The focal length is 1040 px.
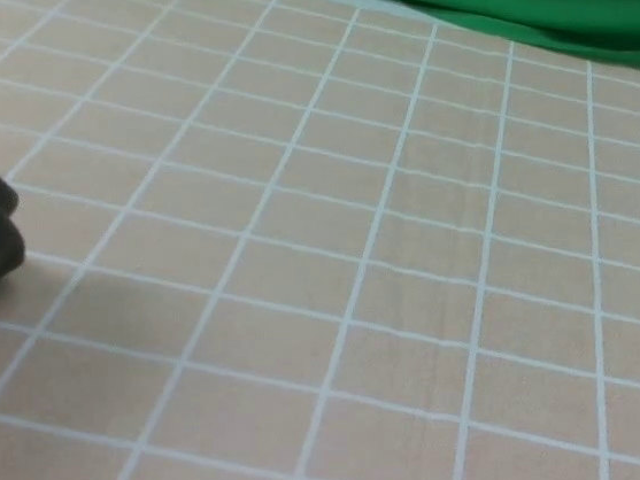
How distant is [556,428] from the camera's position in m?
0.324

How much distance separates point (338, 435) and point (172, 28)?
271 millimetres

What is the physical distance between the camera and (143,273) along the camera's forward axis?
0.369 metres

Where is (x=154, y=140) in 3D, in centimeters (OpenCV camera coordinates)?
(-6.7, -4.1, 43.6)

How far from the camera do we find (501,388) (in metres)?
0.336

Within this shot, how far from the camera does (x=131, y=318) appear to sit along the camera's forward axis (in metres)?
0.350

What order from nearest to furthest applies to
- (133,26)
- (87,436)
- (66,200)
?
(87,436), (66,200), (133,26)

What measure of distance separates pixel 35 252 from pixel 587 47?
32.7 centimetres

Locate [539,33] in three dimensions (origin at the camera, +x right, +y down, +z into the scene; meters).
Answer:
(0.121, -0.115, 0.566)

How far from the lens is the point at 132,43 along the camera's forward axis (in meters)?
0.501

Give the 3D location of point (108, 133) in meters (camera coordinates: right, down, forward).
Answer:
(-0.085, -0.043, 0.437)

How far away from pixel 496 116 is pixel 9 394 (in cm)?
25.8

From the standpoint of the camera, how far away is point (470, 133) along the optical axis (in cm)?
46.8

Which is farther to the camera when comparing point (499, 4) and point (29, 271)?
point (499, 4)

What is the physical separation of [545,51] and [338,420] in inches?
11.70

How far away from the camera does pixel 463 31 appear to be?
1.818 ft

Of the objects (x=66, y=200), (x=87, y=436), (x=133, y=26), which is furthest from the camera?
(x=133, y=26)

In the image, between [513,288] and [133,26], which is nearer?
[513,288]

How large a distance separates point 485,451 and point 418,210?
4.96 inches

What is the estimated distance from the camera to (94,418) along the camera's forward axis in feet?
1.031

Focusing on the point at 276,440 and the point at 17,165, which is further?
the point at 17,165

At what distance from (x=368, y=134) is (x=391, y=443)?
0.179m

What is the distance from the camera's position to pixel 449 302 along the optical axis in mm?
370
